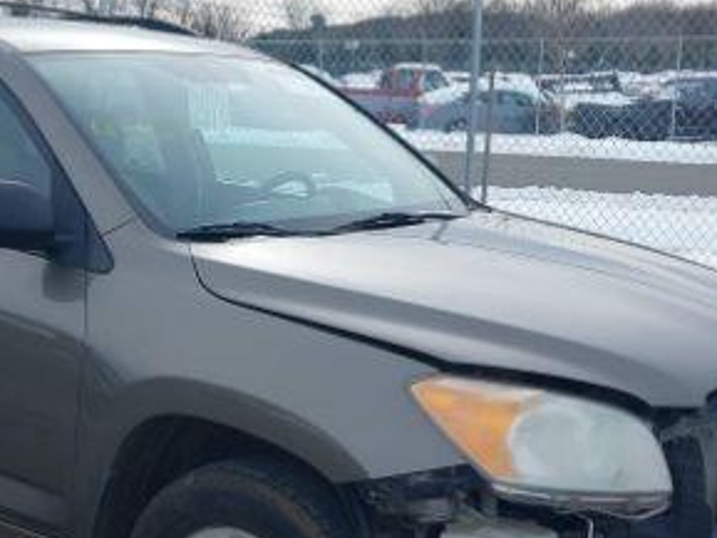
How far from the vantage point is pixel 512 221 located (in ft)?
13.7

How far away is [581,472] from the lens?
2.64 metres

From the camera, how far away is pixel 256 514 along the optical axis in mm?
2838

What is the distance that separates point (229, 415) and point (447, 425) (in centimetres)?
54

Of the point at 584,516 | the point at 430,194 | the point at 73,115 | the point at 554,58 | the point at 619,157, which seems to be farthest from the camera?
the point at 619,157

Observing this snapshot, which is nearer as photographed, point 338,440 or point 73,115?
point 338,440

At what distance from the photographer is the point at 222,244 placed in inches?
127

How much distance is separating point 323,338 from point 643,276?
109 cm

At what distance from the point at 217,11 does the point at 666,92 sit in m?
4.96

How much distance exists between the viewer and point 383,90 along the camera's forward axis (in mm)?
12301

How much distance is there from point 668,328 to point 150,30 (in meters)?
2.17

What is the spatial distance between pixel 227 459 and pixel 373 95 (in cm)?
951

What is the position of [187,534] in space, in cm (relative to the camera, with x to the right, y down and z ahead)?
(-41, 64, 298)

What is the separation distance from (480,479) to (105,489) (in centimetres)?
105

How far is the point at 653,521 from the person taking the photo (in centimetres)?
289

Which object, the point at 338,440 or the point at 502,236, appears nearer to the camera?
the point at 338,440

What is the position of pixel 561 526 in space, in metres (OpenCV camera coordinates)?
(0.43, 0.54, 2.70)

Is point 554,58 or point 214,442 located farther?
point 554,58

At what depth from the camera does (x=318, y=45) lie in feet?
34.0

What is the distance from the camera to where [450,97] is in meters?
13.2

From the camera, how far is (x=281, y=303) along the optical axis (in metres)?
2.93

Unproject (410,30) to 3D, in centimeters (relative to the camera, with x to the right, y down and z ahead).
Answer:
(39, -187, 1034)

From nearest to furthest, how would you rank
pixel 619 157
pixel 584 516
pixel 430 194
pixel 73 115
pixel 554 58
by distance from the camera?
1. pixel 584 516
2. pixel 73 115
3. pixel 430 194
4. pixel 554 58
5. pixel 619 157
